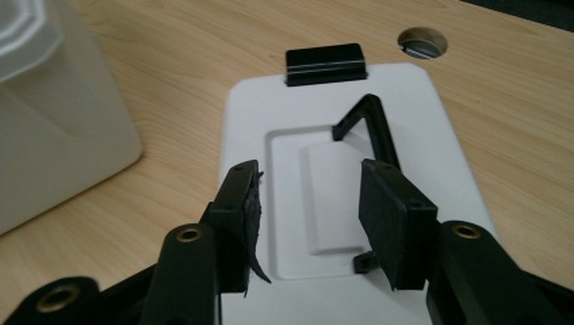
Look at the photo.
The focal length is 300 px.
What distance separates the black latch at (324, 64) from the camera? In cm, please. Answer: It's roughly 24.4 cm from the lens.
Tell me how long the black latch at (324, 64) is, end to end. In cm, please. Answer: Around 6.5 cm, longest side.
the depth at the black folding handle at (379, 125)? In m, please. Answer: Roughly 0.176 m from the viewpoint.
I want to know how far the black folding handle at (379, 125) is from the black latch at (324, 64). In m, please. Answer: I'd say 0.093 m.
